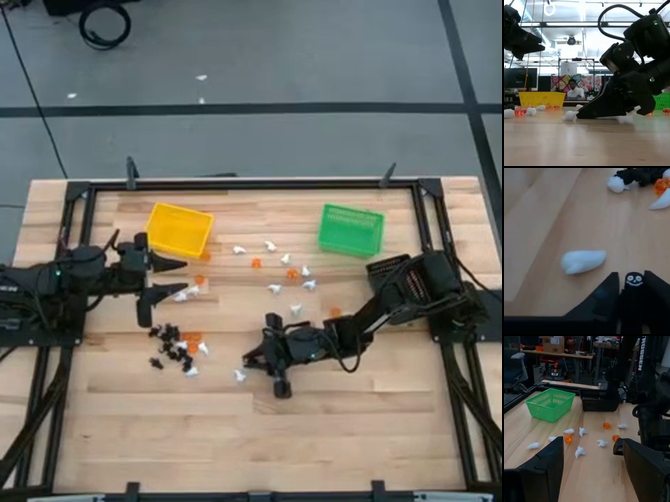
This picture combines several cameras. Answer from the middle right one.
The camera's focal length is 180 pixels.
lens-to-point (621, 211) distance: 15.3 cm
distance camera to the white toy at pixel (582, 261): 11.6 cm
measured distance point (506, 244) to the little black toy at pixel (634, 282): 9.6 cm
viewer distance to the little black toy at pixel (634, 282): 9.2 cm
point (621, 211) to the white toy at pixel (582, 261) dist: 6.5 cm
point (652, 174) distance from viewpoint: 17.6 cm
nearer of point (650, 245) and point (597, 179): point (650, 245)
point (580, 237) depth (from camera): 13.6 cm
